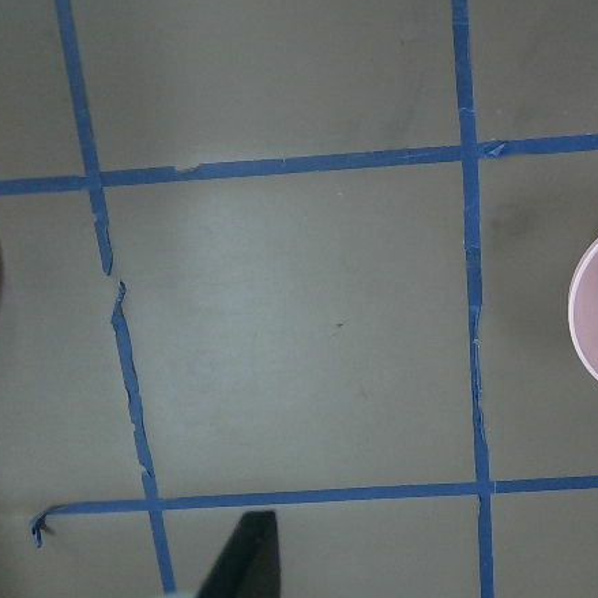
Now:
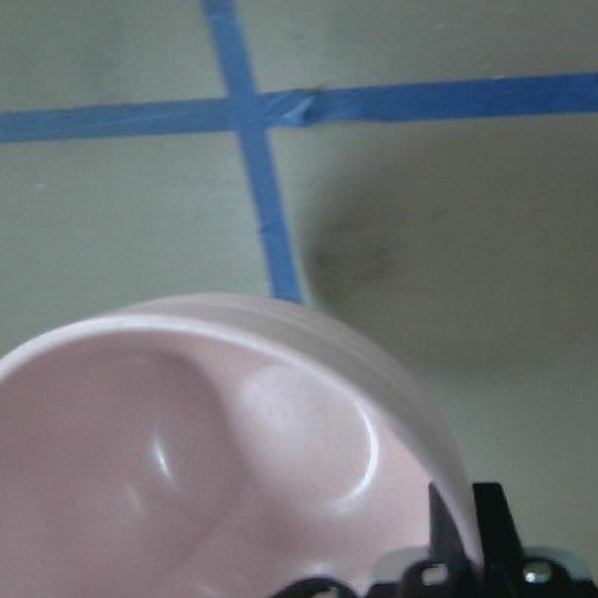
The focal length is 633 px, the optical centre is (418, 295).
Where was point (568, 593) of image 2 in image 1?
on the gripper
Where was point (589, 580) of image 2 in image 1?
on the gripper
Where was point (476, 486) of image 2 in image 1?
on the gripper
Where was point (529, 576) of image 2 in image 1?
on the gripper
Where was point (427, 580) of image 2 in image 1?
on the gripper
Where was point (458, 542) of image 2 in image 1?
on the gripper
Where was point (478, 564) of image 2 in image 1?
on the gripper
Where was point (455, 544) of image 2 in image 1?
on the gripper
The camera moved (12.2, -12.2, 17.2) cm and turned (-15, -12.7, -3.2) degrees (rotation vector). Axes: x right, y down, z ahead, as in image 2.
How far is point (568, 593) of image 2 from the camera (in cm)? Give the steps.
In image 1: it moves with the camera, so can't triangulate
Estimated depth ≈ 10.8 cm
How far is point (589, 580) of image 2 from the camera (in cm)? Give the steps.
In image 1: it moves with the camera, so can't triangulate
Estimated depth ≈ 11.5 cm
